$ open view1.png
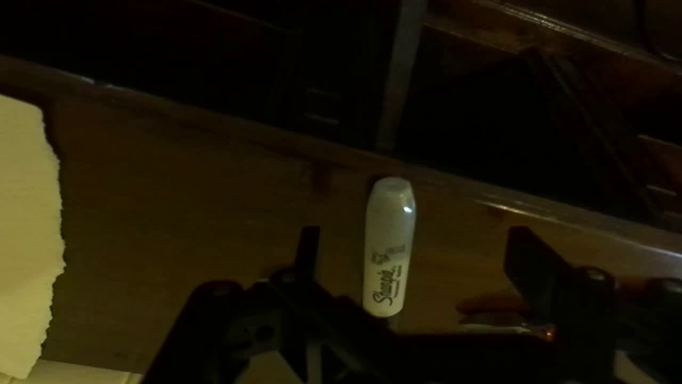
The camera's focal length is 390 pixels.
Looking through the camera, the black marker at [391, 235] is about 6in away.
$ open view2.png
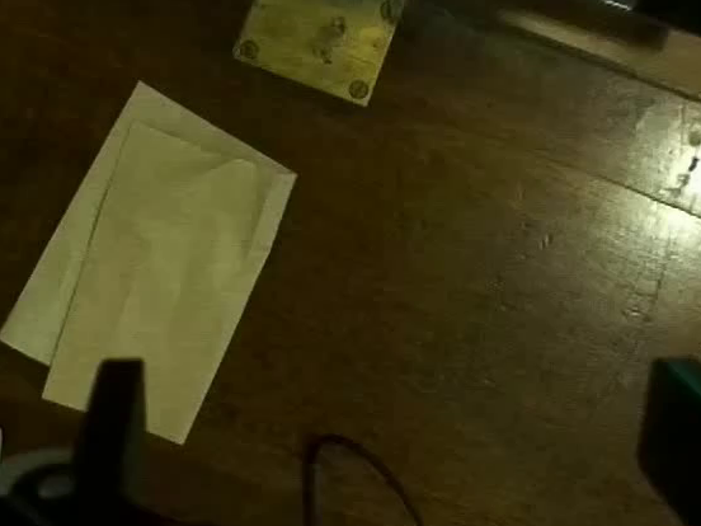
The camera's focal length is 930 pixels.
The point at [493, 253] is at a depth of 22in.
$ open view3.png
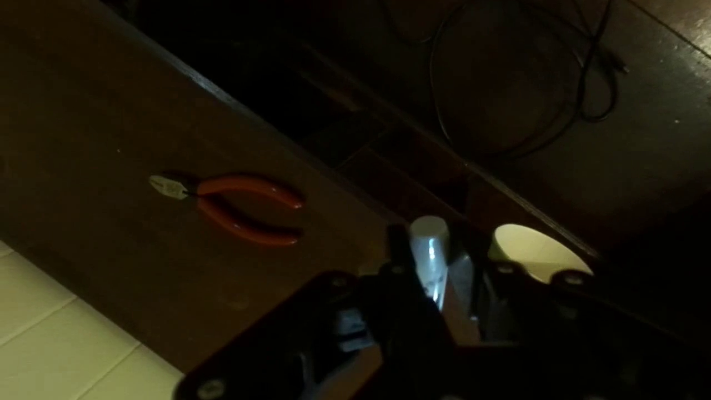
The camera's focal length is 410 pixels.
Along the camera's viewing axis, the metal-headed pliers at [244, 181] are 12in out.
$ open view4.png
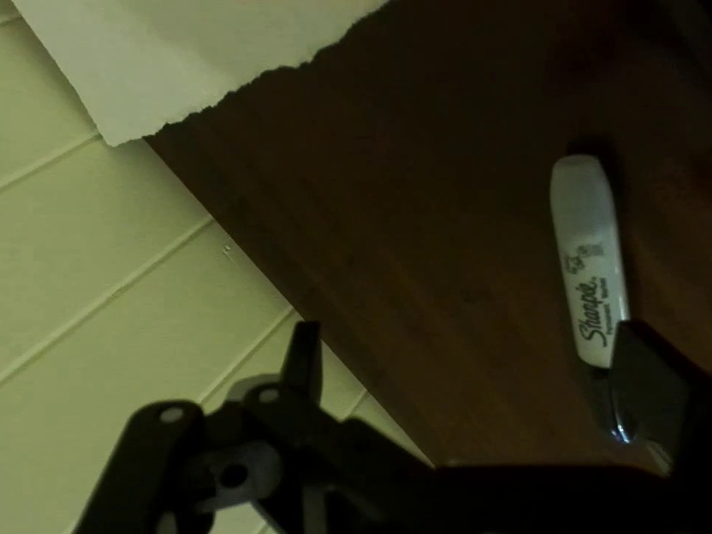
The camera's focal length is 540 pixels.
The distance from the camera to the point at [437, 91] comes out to 8in.
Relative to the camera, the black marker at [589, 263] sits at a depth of 7in.
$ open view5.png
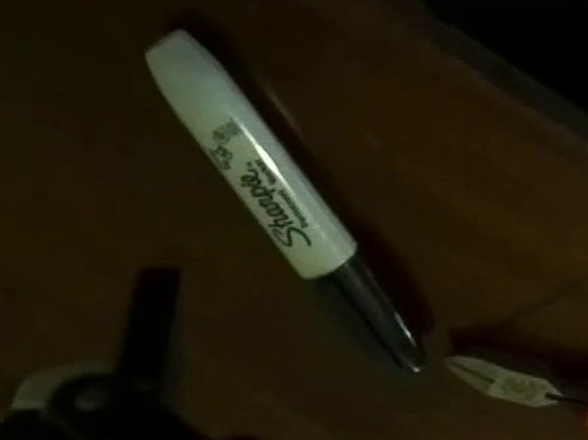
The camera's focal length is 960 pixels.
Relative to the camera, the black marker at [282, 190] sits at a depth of 11in.
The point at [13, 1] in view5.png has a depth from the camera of 11in.
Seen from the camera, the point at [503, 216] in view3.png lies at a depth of 20in.
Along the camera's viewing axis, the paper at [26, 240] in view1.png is 8in out.
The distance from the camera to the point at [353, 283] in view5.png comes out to 12in.
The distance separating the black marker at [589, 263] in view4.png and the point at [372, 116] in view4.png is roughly 4in.
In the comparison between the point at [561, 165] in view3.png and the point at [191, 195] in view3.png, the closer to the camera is the point at [191, 195] in view3.png.
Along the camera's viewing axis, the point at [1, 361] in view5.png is 15in out.
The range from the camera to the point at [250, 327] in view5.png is 13in.
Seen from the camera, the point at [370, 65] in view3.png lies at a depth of 20in.
